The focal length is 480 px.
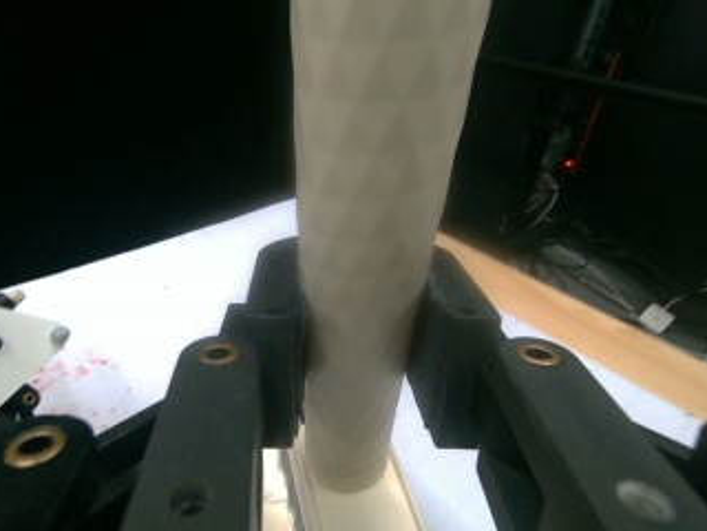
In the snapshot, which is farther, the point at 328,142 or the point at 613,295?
the point at 613,295

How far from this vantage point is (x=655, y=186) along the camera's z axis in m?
1.560

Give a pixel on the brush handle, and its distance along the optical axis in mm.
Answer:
(376, 167), 65 mm

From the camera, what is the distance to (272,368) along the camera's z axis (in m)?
0.078

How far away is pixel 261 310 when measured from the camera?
0.254 feet

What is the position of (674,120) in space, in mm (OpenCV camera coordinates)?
(931, -422, 1473)

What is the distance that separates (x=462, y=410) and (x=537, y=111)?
5.668ft

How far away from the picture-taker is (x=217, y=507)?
1.80 inches

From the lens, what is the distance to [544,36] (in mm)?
1486

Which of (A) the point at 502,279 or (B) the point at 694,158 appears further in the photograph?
(B) the point at 694,158

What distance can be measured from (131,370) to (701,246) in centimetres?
164.4

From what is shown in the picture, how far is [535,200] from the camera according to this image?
175.1 centimetres

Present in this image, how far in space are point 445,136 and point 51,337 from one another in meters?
0.147

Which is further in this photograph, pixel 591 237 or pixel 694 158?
pixel 591 237

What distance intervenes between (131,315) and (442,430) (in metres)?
0.319

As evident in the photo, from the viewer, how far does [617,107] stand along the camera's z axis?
5.317ft

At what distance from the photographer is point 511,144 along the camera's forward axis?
1404 mm

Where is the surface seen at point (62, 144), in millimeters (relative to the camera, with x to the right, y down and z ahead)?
(-434, -180, 681)
